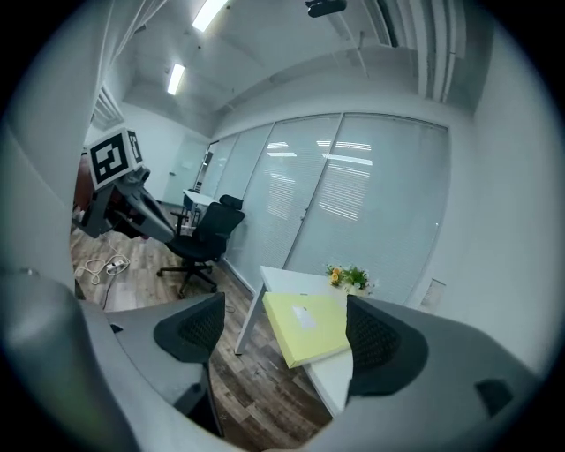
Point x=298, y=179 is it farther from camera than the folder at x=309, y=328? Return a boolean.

True

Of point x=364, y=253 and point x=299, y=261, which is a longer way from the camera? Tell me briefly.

Point x=299, y=261 is the farther one.

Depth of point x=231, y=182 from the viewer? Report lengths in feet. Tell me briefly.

Approximately 7.4 feet.

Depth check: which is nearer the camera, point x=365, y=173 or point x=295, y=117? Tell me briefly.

Point x=365, y=173, by the look of it.

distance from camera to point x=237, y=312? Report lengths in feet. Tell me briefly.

3.7 feet from the camera.

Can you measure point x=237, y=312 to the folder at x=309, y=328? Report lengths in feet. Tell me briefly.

I'd say 3.7 feet.

